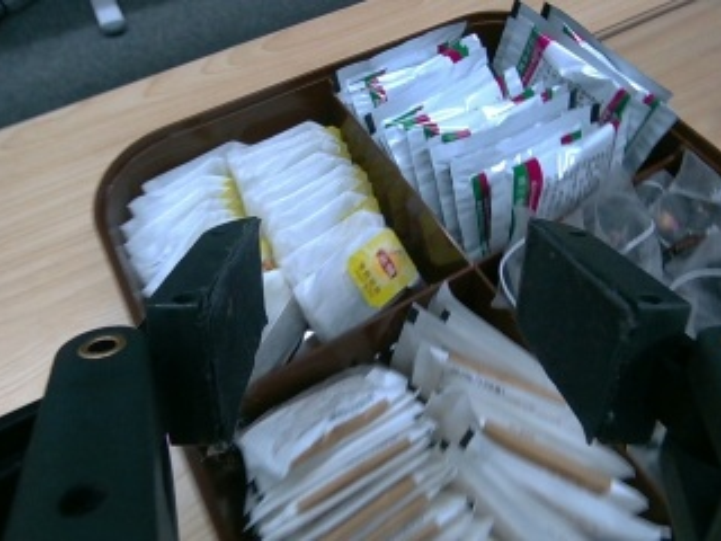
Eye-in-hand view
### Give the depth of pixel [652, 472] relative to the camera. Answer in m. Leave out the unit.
0.159

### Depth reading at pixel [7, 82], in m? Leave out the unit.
1.252

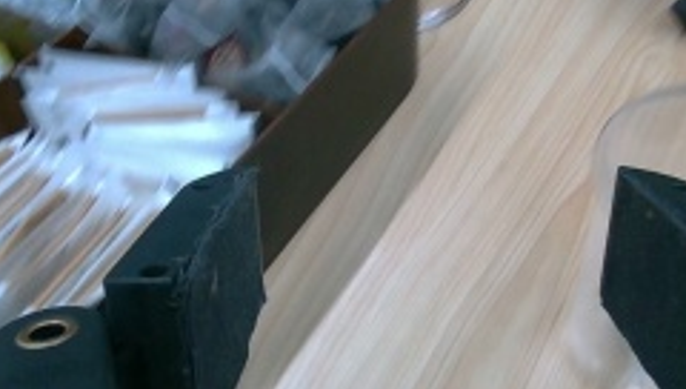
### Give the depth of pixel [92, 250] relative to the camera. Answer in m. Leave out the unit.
0.208

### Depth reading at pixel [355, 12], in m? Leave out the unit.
0.260

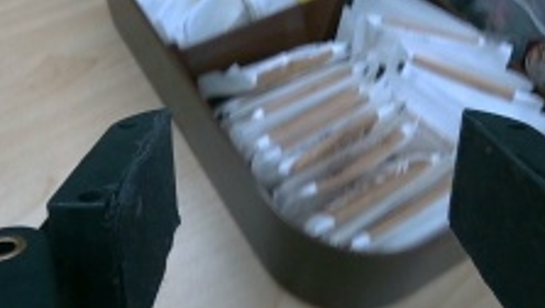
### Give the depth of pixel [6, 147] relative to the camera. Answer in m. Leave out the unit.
0.259

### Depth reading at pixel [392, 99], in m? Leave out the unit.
0.214

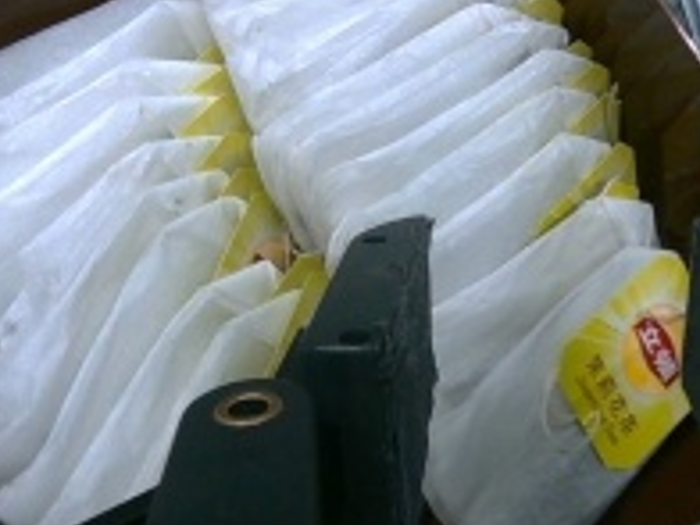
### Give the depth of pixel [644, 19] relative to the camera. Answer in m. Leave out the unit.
0.124

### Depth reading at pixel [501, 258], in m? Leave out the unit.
0.121

